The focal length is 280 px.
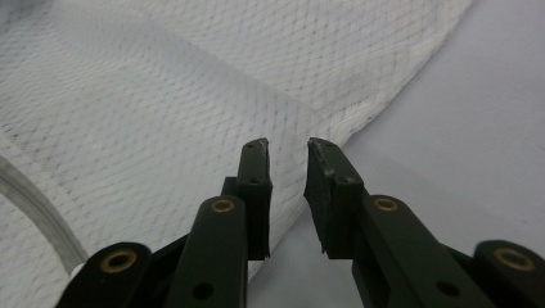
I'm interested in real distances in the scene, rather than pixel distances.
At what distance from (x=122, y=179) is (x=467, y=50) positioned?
0.191 m

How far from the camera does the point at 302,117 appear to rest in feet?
0.438

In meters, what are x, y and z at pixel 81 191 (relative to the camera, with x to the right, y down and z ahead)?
(-0.101, 0.020, 0.147)

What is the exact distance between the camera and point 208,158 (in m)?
0.139

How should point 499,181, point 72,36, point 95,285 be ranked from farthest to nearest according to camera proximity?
1. point 72,36
2. point 499,181
3. point 95,285

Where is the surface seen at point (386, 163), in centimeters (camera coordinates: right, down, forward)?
(5.1, 0.4, 12.6)

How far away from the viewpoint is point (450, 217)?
112mm

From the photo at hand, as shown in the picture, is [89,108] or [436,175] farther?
[89,108]

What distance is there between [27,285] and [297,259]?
0.128 metres

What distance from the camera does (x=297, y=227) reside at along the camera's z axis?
0.107 metres

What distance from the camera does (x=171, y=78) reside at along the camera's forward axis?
172mm

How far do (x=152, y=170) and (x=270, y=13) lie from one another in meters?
0.119

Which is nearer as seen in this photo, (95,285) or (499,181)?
(95,285)

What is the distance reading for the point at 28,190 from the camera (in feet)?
0.495

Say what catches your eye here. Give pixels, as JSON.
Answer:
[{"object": "mesh", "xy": [160, 90]}]

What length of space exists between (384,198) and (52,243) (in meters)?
0.156

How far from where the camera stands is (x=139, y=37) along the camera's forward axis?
18.8 centimetres

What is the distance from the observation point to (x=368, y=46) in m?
0.154
